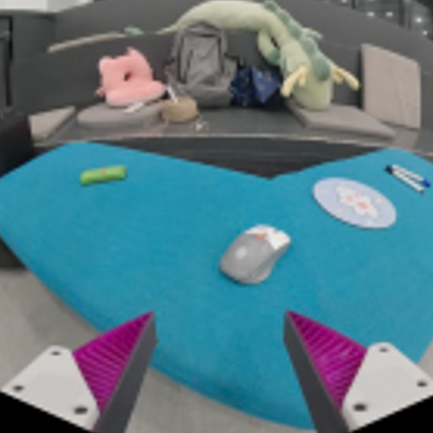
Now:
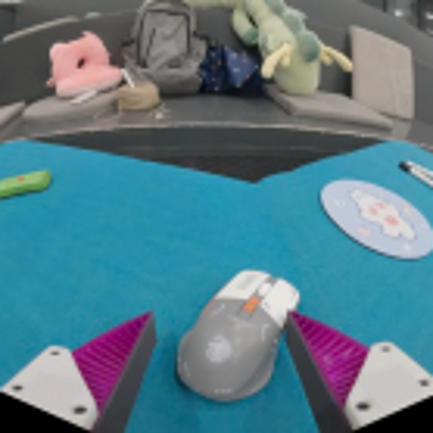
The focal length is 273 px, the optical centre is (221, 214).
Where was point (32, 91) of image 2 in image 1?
[82, 98]
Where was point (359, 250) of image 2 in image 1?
[333, 222]
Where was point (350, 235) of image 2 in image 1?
[329, 213]
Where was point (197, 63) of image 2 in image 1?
[229, 81]
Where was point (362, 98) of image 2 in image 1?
[372, 110]
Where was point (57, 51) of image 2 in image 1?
[106, 65]
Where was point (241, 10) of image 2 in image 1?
[265, 33]
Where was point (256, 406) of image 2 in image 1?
[261, 287]
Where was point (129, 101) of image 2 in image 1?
[173, 113]
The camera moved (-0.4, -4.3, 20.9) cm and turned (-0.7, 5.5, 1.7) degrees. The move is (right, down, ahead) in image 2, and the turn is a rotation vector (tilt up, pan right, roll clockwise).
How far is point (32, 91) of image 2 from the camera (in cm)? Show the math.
Match in image 1: (82, 98)
Lens distortion: too large to triangulate
Depth ≈ 99.6 cm
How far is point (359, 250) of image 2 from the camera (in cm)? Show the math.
Match in image 1: (333, 222)
Lens distortion: too large to triangulate
Depth ≈ 30.1 cm
